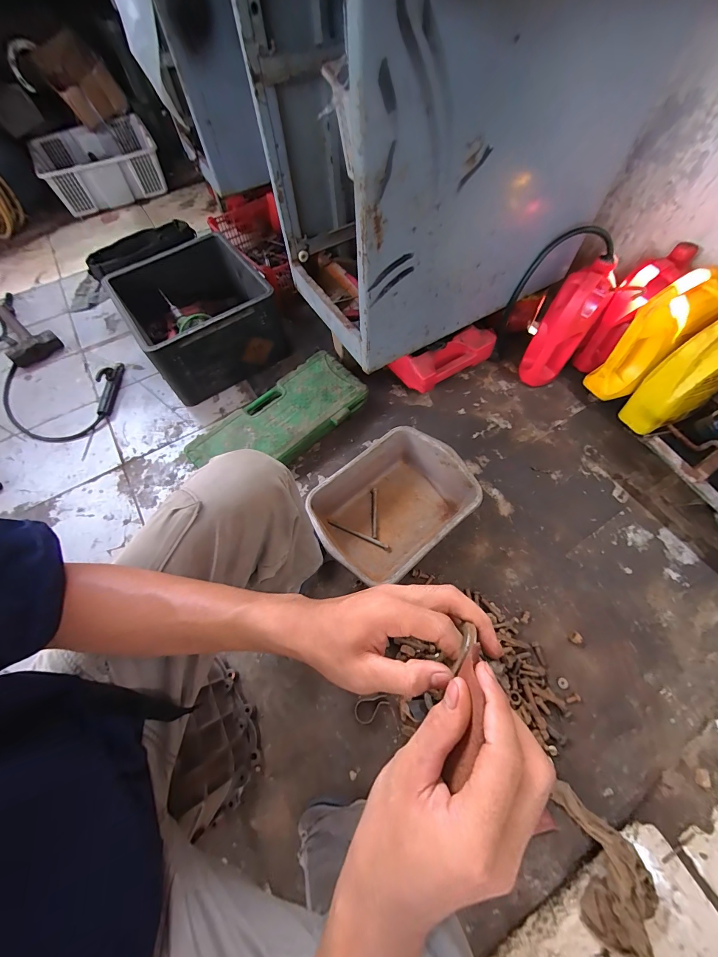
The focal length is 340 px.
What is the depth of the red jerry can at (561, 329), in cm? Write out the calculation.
Edges: (606, 260), (527, 386)
Actual size ≈ 40.1 cm
Apparent size = √((606 − 527)² + (386 − 260)²) = 149 px
Distance from the camera = focal length × actual size / apparent size = 340 × 40.1 / 149 = 91.5 cm
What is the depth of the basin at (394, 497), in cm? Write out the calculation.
Edges: (331, 556), (450, 447)
Actual size ≈ 37.8 cm
Apparent size = √((450 − 331)² + (556 − 447)²) = 161 px
Distance from the camera = focal length × actual size / apparent size = 340 × 37.8 / 161 = 79.8 cm
